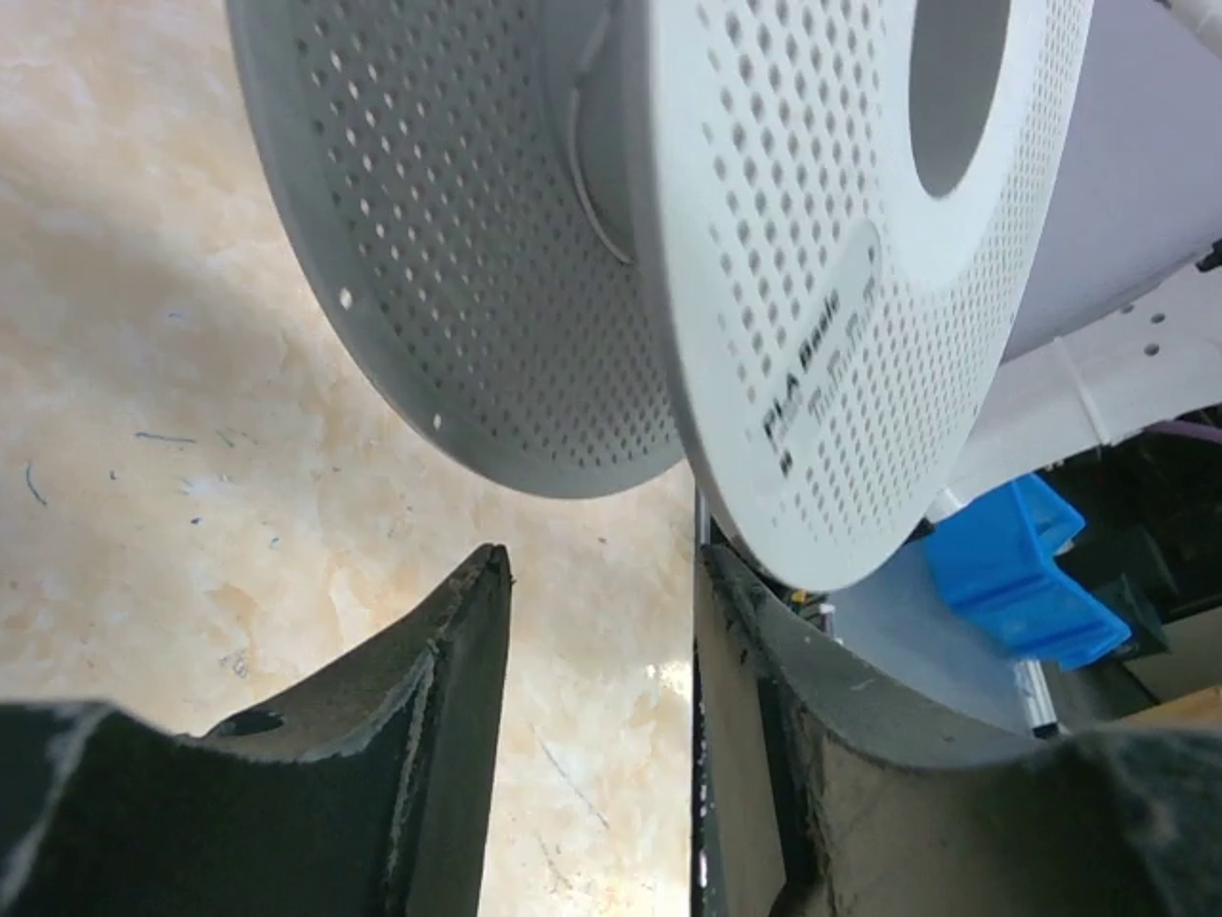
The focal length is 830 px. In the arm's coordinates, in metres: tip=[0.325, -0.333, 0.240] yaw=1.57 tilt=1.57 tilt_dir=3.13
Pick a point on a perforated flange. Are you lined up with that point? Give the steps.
Perforated flange: pixel (478, 297)
Spot straight below the gripper: (601, 565)
Error right in the image ~ -0.036 m
Error up in the image ~ 0.039 m
Image right, in the arm's axes = (cos(yaw), sin(yaw)) = (cos(1.57), sin(1.57)) = (0.001, 1.000)
Image up, in the arm's axes = (-sin(yaw), cos(yaw)) = (-1.000, 0.001)
Move = error right * image right + error up * image up = -0.036 * (0.001, 1.000) + 0.039 * (-1.000, 0.001) = (-0.039, -0.036) m
Target = tip + move = (0.325, -0.333) + (-0.039, -0.036) = (0.286, -0.369) m
Distance to move = sqrt((-0.039)**2 + (-0.036)**2) = 0.053 m
Lined up (within 0.02 m)? 0.053 >= 0.02, so no
